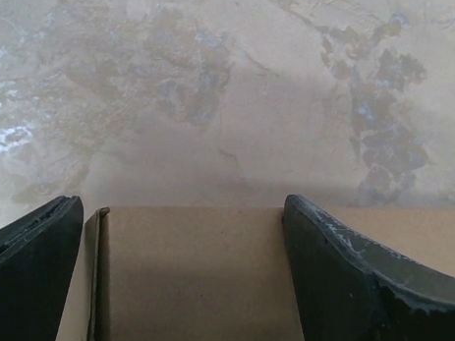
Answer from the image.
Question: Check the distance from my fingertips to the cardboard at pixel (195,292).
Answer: It measures 1.2 in.

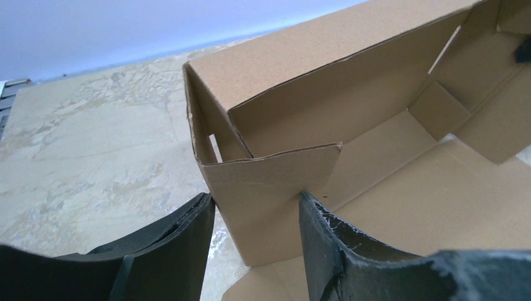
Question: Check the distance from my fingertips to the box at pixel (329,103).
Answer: It measures 4.9 in.

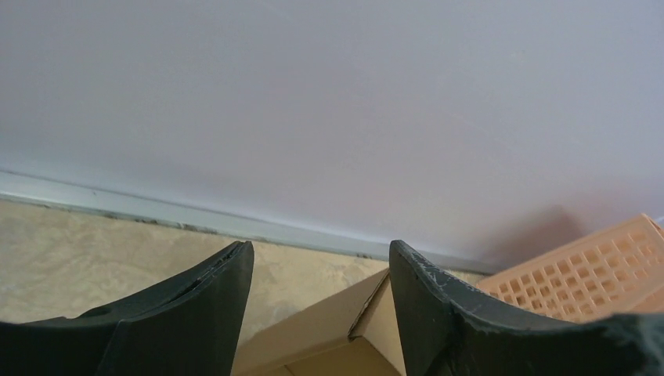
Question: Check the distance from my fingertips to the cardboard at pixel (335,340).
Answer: It measures 2.1 in.

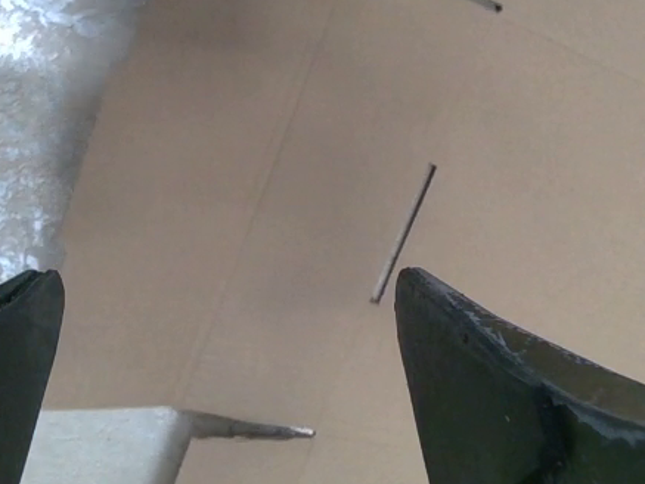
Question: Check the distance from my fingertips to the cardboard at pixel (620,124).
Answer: It measures 8.1 in.

